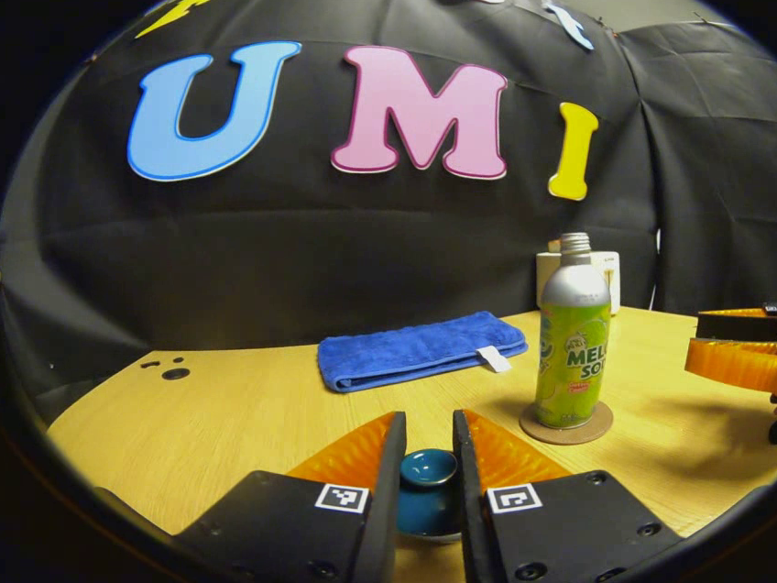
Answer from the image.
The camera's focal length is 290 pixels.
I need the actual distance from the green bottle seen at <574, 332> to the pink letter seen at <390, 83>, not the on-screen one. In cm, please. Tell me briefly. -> Just about 54.3 centimeters.
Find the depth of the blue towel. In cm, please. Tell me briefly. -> 39.7 centimeters, roughly.
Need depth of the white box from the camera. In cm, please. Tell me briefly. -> Estimated at 56.4 centimeters.
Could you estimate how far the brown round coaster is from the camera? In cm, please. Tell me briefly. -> Depth: 21.6 centimeters.
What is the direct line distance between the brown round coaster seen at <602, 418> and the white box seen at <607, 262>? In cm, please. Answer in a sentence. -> It's about 46.1 centimeters.
